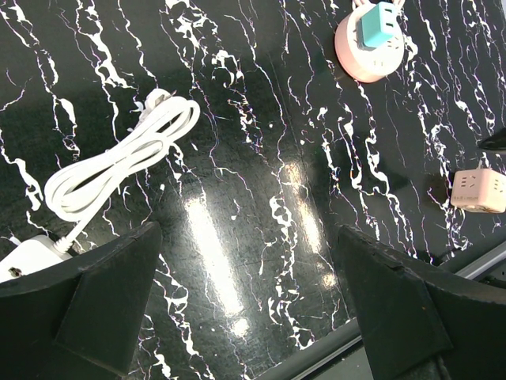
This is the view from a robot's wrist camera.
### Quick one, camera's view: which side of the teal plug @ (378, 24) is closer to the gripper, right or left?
left

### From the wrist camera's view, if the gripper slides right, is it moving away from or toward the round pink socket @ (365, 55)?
toward

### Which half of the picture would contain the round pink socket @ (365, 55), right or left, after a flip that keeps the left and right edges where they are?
right

